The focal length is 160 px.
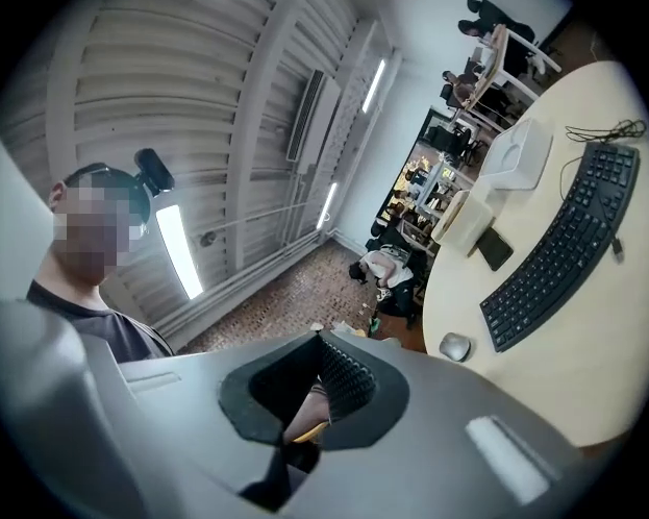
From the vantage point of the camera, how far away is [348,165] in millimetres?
3790

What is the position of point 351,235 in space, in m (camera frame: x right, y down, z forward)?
(0.887, -0.799, 5.062)

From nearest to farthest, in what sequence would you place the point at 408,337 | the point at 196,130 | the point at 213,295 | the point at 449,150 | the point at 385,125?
the point at 196,130 → the point at 408,337 → the point at 213,295 → the point at 449,150 → the point at 385,125

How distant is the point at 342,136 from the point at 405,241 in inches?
128.07

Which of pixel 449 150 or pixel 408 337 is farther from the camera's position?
pixel 449 150

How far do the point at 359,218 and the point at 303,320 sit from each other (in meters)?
3.384

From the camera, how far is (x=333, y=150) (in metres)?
3.366

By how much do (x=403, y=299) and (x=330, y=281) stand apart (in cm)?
243.8

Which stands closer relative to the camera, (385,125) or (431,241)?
(431,241)

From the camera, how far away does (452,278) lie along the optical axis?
478mm

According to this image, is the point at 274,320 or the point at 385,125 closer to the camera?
the point at 274,320

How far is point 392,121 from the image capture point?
10.289 ft

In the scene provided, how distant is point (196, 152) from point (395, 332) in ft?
11.495

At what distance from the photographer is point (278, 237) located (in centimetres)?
348.1

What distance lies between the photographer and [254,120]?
1.242 metres

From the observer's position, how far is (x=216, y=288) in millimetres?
2153

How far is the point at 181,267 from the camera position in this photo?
1197 millimetres

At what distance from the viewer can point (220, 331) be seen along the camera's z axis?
6.967 ft

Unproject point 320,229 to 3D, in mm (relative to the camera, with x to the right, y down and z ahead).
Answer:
(-122, -873, 4555)

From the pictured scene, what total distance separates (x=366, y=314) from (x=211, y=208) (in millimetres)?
3579

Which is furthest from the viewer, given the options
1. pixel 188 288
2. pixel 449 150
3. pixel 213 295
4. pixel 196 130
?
pixel 449 150

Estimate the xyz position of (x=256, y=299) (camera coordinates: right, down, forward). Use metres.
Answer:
(-1.283, 0.771, 2.809)

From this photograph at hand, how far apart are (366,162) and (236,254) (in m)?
4.022
